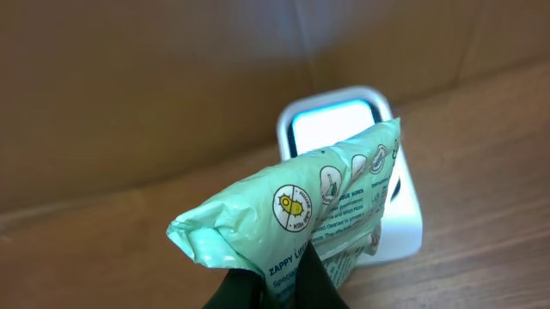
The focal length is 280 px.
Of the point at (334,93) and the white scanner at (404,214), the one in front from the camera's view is the white scanner at (404,214).
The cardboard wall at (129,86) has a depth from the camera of 24 cm.
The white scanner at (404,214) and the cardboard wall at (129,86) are 25 cm apart.
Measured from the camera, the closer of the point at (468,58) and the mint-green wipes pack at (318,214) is the mint-green wipes pack at (318,214).
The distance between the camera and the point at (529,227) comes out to 22 cm.
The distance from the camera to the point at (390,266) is 24 cm.
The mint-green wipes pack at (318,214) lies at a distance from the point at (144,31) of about 19 cm.
